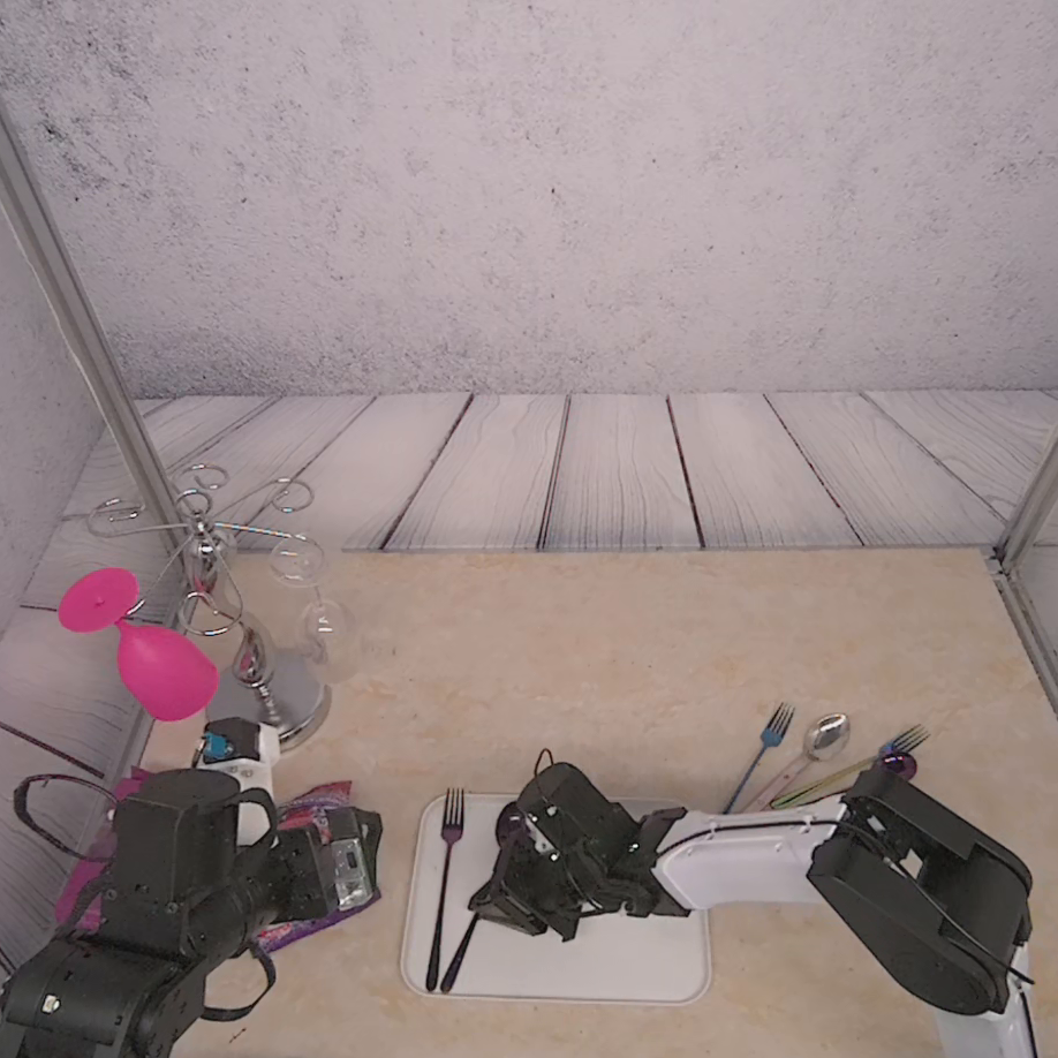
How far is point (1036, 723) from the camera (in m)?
1.06
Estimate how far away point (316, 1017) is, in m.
0.84
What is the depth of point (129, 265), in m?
0.95
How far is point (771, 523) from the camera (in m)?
1.24
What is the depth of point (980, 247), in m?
0.94
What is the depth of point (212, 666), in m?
0.95
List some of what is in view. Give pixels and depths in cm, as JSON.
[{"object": "white plastic tray", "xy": [605, 954], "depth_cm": 86.2}, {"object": "purple metal fork", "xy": [452, 802], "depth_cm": 97.4}, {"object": "purple metal spoon", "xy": [454, 964], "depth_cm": 86.5}, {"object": "blue handled fork", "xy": [773, 731], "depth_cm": 104.7}, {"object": "chrome glass holder stand", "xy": [262, 622], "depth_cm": 99.5}, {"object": "pink Lot 100 gummy bag", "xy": [78, 901], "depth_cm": 48.6}]
